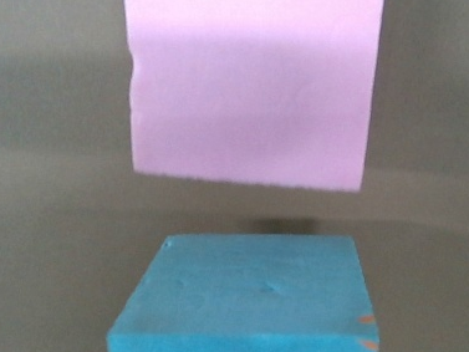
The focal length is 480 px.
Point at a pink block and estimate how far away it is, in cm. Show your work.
Pixel: (255, 11)
Edge pixels: (128, 39), (375, 59)
Size in pixels = sqrt((375 - 128)**2 + (59 - 39)**2) = 248 px
Actual size ~ 5.7 cm
Distance from the camera = focal length * actual size / size in pixels = 480 * 5.7 / 248 = 11.0 cm
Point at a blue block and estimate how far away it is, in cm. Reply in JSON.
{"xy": [244, 336], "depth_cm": 10.2}
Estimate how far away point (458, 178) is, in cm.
18.5
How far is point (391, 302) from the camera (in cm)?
20.6
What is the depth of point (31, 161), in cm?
18.5
